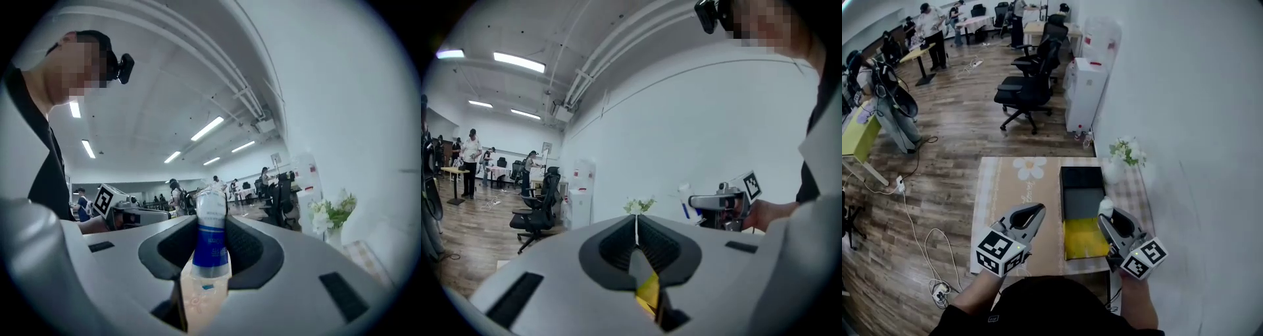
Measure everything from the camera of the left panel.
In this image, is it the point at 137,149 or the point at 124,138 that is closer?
the point at 124,138

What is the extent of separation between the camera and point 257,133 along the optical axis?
4300 millimetres

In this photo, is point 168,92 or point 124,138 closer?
point 168,92

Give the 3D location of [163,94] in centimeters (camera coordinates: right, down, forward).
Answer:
(-125.5, -197.2, 216.4)

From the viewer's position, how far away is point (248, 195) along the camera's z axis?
5.10m

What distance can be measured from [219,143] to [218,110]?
2215 millimetres

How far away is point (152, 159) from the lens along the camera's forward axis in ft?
16.13

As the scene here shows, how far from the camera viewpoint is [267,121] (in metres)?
2.86

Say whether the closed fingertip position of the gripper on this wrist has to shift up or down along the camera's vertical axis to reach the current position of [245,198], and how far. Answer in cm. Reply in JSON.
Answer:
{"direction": "down", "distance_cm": 166.9}

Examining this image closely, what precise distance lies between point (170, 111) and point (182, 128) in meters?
0.94

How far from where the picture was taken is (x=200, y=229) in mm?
97

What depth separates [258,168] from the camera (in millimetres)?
5165

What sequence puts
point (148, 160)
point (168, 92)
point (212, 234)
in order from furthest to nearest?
1. point (148, 160)
2. point (168, 92)
3. point (212, 234)

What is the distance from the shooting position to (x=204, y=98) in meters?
2.56

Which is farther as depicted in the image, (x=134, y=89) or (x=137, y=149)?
(x=137, y=149)

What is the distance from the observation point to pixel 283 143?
4.60 m

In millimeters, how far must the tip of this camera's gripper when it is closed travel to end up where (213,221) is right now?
14

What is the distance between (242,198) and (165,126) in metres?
4.88

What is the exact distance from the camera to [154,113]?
2.69 m

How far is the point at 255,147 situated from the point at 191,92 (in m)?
4.39

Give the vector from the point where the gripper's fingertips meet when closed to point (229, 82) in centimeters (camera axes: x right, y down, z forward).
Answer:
(34.1, -150.7, 126.4)

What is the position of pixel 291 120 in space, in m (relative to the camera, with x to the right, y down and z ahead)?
(1.318, -0.770, 1.268)

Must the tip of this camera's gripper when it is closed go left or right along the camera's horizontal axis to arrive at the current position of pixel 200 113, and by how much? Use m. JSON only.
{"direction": "left", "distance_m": 0.308}

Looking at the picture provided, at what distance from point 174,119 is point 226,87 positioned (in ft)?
6.37

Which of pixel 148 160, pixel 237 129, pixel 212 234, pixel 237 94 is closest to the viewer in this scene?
pixel 212 234

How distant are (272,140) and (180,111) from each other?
4891 millimetres

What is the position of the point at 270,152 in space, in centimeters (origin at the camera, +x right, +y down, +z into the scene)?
(332.8, -82.2, 495.7)
